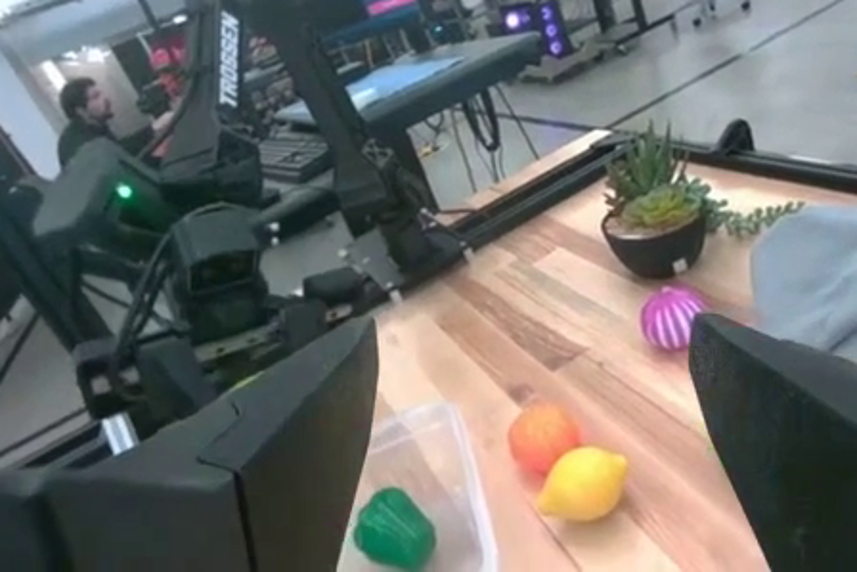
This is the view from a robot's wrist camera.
Can I get the width of the lemon at column 582, row 488 (centimeters)? Number only.

4.6

Give the 3D distance separating the peach-coloured round toy fruit at column 544, row 431 and the lemon at column 582, row 488. (Unit: centimeters) Number only.

6.0

